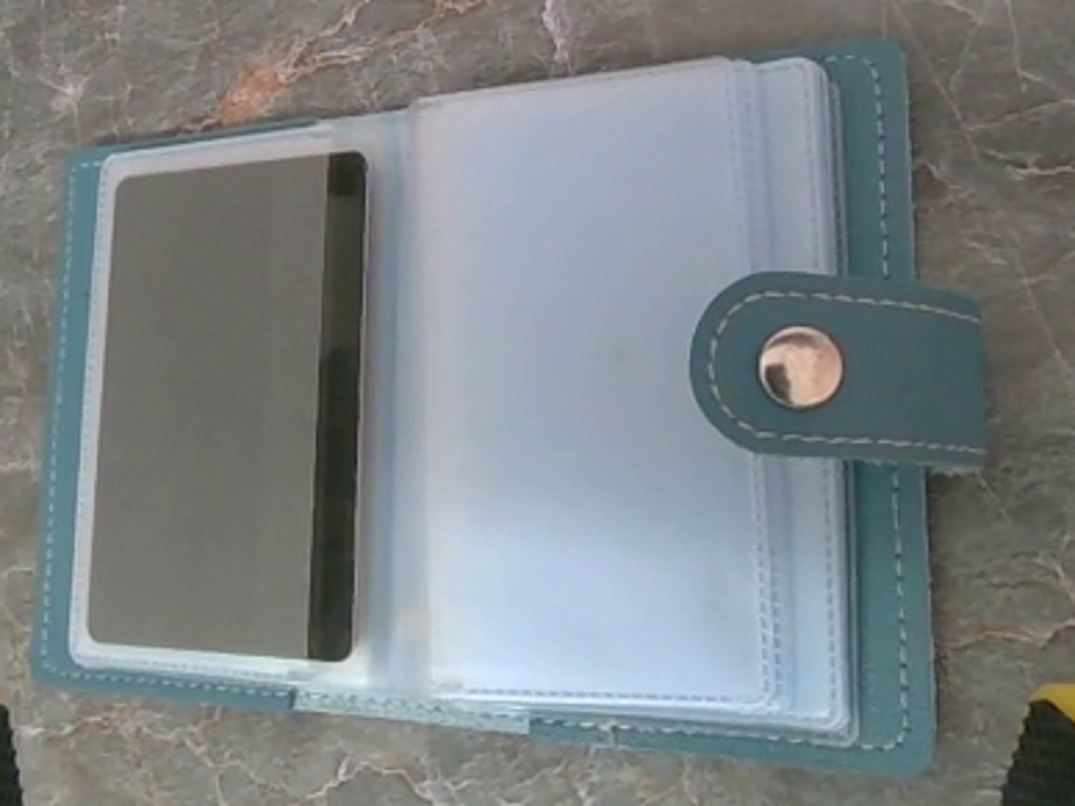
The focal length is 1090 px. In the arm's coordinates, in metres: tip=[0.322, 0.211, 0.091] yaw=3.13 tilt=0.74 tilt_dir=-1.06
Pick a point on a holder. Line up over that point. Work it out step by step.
Holder: at (890, 560)
Where the gripper would land: (700, 653)
Gap right in the image ≈ 0.026 m
Gap up in the image ≈ 0.013 m
Image right, in the arm's axes = (cos(yaw), sin(yaw)) = (cos(3.13), sin(3.13)) = (-1.000, 0.012)
Image up, in the arm's axes = (-sin(yaw), cos(yaw)) = (-0.012, -1.000)
Move = gap right * image right + gap up * image up = 0.026 * (-1.000, 0.012) + 0.013 * (-0.012, -1.000) = (-0.026, -0.013) m
New position = tip + move = (0.322, 0.211) + (-0.026, -0.013) = (0.296, 0.198) m
Distance to move = sqrt((-0.026)^2 + (-0.013)^2) = 0.029 m
Lined up already (within 0.02 m)? 0.029 >= 0.02, so no
